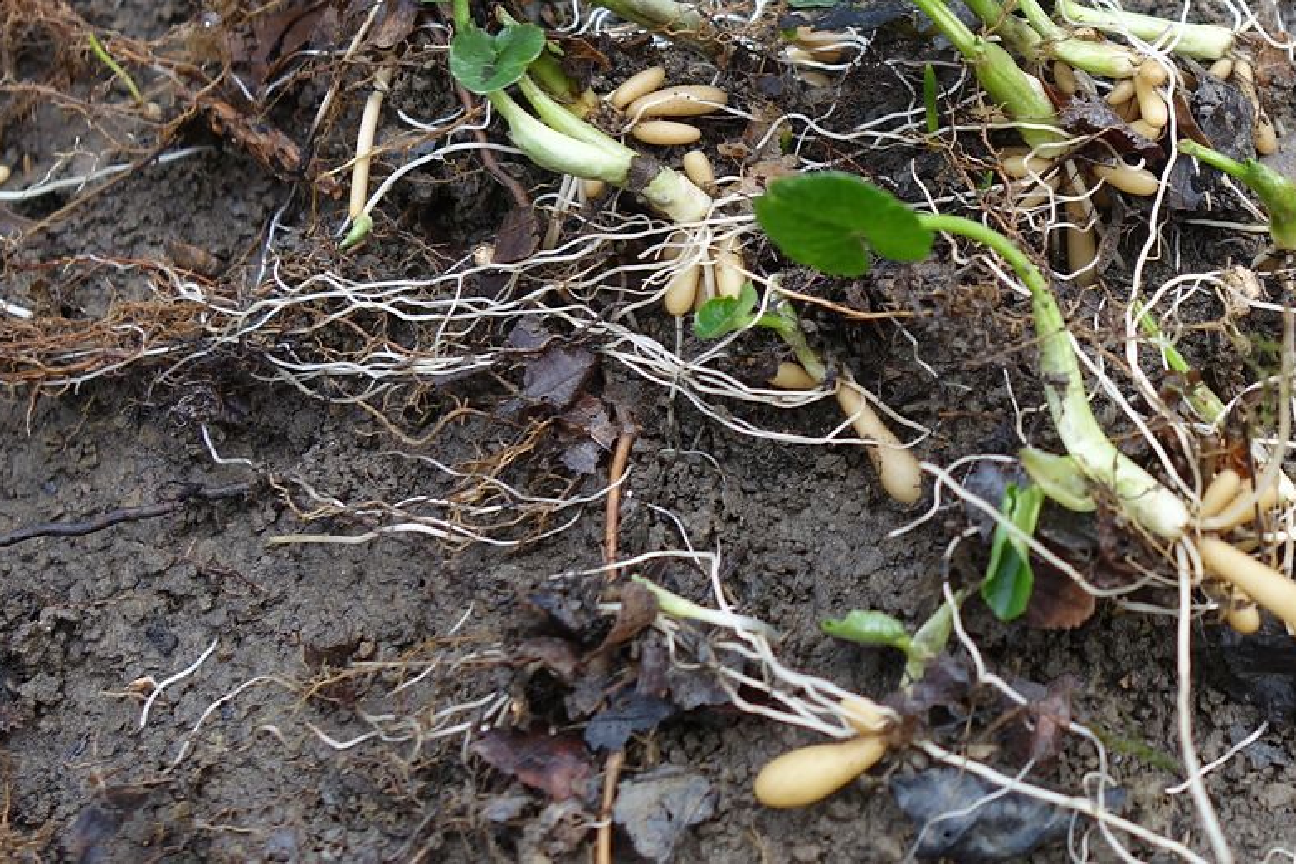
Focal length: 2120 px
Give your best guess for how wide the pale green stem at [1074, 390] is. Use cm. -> Roughly 0.5 cm
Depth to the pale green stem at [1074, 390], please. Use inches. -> Roughly 10.2 in
